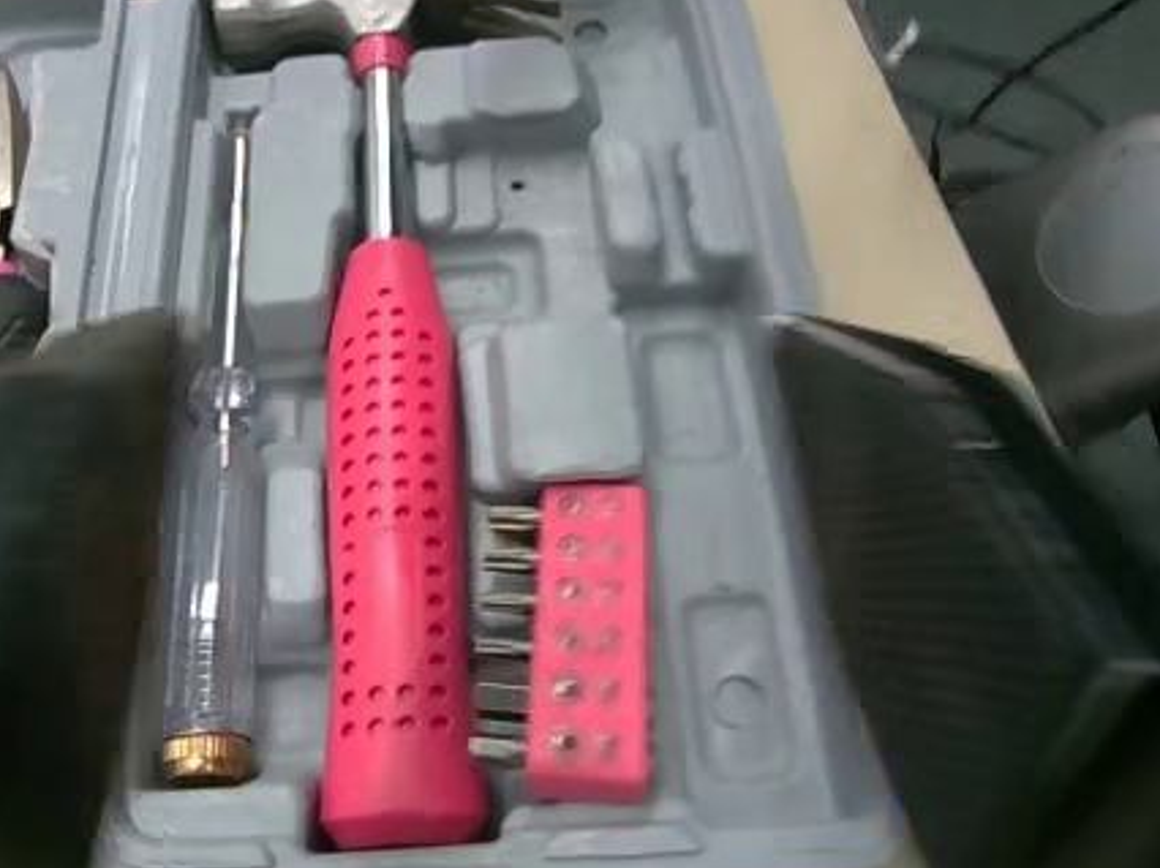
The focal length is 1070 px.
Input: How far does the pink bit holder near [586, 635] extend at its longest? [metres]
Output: About 0.045 metres, I think.
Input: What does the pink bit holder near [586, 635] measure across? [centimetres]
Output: That'd be about 1.7 centimetres.
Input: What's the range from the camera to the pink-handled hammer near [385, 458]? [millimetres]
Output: Roughly 166 millimetres from the viewpoint.
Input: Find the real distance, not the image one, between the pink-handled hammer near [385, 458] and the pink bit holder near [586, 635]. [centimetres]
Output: About 4.1 centimetres apart.
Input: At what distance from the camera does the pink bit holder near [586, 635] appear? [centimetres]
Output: 15.2 centimetres or so.
